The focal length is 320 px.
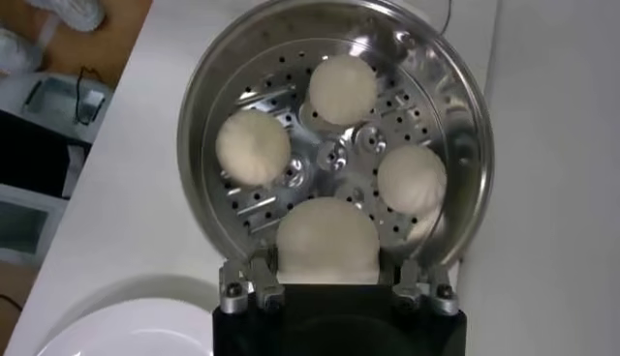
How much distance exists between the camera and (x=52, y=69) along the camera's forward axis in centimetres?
120.5

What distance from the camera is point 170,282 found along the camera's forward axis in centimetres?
44.8

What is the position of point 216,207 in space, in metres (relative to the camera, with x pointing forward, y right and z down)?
(0.329, -0.101, 0.029)

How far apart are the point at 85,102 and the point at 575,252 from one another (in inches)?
52.30

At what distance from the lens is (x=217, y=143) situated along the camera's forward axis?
31.6 centimetres

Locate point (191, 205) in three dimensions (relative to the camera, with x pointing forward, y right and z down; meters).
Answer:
(0.265, -0.102, 0.022)

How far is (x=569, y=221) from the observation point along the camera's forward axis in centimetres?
53.1

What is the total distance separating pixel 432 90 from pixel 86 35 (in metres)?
1.431

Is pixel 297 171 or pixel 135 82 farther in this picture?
pixel 135 82

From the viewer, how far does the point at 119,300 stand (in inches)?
17.12

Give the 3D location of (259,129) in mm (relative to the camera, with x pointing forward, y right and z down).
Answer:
(308, -53, -49)

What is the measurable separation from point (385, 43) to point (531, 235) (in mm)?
408

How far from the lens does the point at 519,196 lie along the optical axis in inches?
20.61

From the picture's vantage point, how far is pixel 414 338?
13.1 centimetres

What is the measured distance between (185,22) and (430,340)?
56.9 cm

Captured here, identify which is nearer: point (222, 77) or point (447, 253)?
point (447, 253)

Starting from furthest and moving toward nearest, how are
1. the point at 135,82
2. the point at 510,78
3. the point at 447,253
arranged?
the point at 510,78, the point at 135,82, the point at 447,253

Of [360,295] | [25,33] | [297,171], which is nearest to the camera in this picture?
[360,295]

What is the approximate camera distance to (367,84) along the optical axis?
330 millimetres

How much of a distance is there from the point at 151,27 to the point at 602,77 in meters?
0.799

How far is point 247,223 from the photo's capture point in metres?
0.340

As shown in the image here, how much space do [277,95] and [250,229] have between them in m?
0.153

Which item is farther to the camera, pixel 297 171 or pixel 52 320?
pixel 52 320
